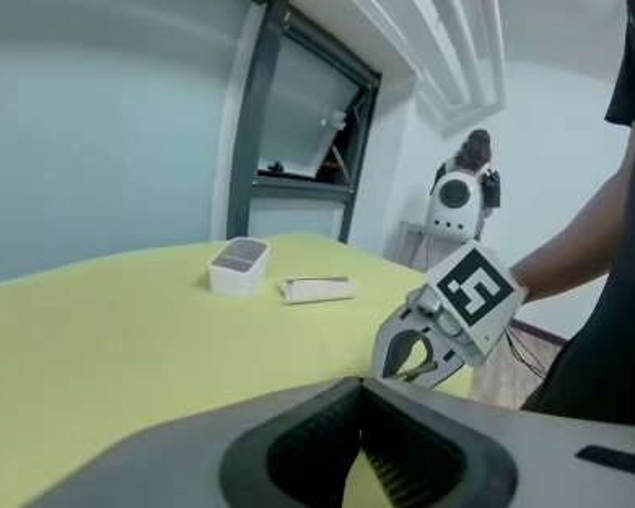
Q: Find the difference in distance from the camera, pixel (x=565, y=337) versus pixel (x=205, y=308).
A: 1.06 metres.
Q: Depth check: which is nearer the camera, pixel (x=502, y=163) or pixel (x=162, y=398)?
A: Pixel (x=162, y=398).
Q: Work out which of pixel (x=319, y=236) and pixel (x=360, y=116) is closer to the camera.
A: Pixel (x=319, y=236).
Q: Guess how far pixel (x=440, y=82) is from the lens.
A: 1.63 metres.
Q: What is the true 3D distance from pixel (x=162, y=398) to pixel (x=205, y=308)?
A: 0.20 metres.
